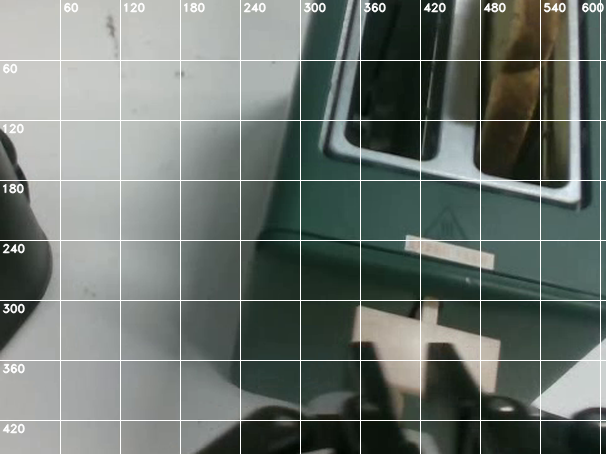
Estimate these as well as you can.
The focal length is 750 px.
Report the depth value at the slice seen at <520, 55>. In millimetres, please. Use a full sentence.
From the viewpoint of this photo, the slice seen at <520, 55> is 276 millimetres away.
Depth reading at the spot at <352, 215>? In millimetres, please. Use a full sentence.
The spot at <352, 215> appears at a camera distance of 263 millimetres.
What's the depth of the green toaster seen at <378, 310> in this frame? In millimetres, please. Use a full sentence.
The green toaster seen at <378, 310> is at a depth of 277 millimetres.
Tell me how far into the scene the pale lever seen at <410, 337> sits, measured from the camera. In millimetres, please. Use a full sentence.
Relative to the camera, the pale lever seen at <410, 337> sits at a depth of 260 millimetres.
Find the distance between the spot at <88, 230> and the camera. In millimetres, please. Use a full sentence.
From the viewpoint of this photo, the spot at <88, 230> is 435 millimetres away.
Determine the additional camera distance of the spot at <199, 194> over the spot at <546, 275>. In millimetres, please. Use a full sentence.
Relative to the camera, the spot at <199, 194> is deeper than the spot at <546, 275> by 200 millimetres.
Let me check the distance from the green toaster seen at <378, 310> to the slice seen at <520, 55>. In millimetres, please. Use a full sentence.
The real-world distance between the green toaster seen at <378, 310> and the slice seen at <520, 55> is approximately 104 millimetres.
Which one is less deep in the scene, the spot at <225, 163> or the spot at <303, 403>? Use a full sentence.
From the camera's viewpoint, the closer of the spot at <225, 163> and the spot at <303, 403> is the spot at <303, 403>.
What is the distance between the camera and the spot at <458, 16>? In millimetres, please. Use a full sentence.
Measured from the camera, the spot at <458, 16> is 323 millimetres away.
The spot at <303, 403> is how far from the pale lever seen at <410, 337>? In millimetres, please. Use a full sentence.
The distance separating the pale lever seen at <410, 337> and the spot at <303, 403> is roughly 137 millimetres.
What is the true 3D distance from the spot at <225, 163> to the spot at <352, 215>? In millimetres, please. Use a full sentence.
Between the spot at <225, 163> and the spot at <352, 215>, the distance is 224 millimetres.
